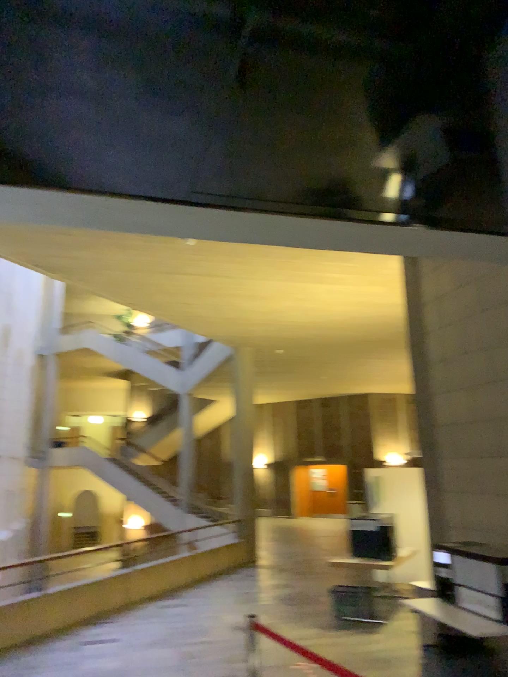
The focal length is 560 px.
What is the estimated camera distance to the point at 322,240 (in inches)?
99.1

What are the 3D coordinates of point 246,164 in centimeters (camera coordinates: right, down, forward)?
(-2, -59, 197)

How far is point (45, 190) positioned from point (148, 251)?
59 cm

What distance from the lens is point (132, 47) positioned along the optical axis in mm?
1387

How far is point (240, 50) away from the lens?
1.43 m

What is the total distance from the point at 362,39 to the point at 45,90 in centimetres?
84

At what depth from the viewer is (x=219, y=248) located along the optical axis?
8.50 feet

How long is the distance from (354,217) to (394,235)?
25 centimetres

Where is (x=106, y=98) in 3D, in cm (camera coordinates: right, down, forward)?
(-41, -64, 155)

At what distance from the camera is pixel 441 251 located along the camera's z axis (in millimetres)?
2553

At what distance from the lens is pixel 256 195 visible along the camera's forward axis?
221 centimetres

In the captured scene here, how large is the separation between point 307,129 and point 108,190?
79 cm

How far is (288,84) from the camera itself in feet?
5.04

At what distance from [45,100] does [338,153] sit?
0.91 m

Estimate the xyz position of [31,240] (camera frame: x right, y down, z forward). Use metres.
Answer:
(-0.97, -0.40, 2.47)

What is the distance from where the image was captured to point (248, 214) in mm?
2334

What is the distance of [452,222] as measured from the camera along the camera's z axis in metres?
2.46
